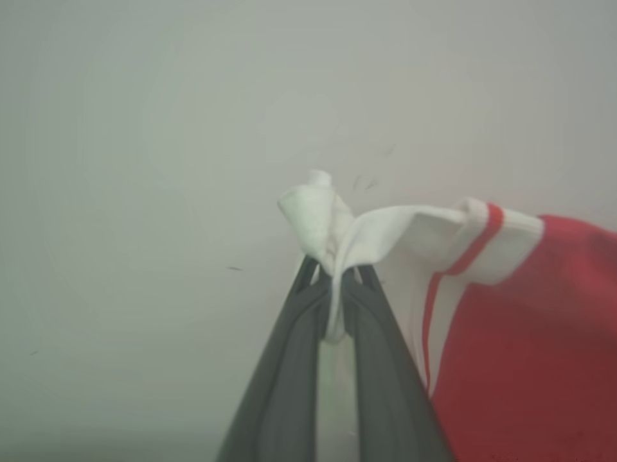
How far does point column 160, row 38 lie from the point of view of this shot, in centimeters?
About 24.6 cm.
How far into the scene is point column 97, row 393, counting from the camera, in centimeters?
About 27.9 cm.
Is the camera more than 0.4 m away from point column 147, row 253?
Nope.
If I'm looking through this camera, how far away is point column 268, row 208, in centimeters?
About 28.5 cm.
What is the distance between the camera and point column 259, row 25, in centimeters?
About 23.3 cm.
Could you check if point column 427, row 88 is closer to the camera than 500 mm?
Yep.
